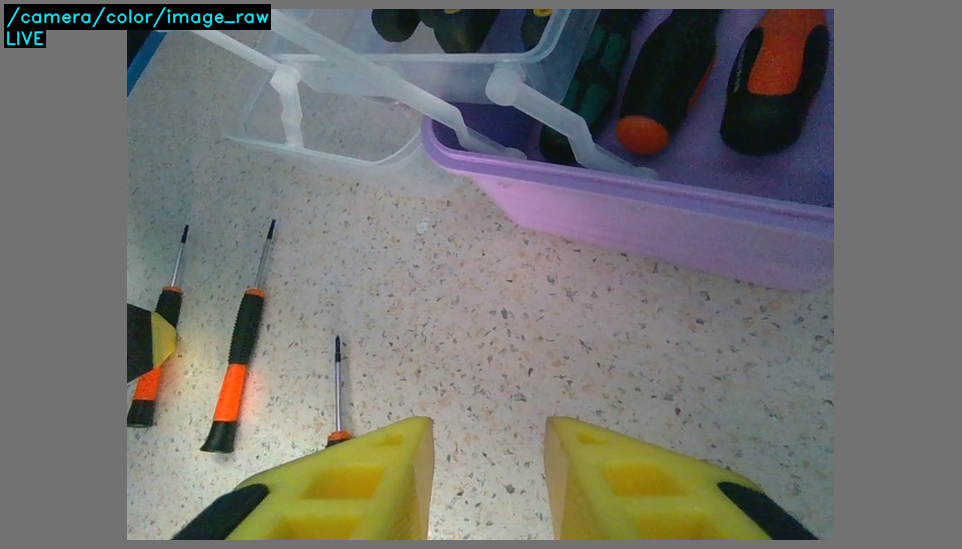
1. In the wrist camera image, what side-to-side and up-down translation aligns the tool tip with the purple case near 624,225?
Go 1.9 inches to the right and 0.9 inches up.
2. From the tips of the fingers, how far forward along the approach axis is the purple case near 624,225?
Approx. 2.9 inches.
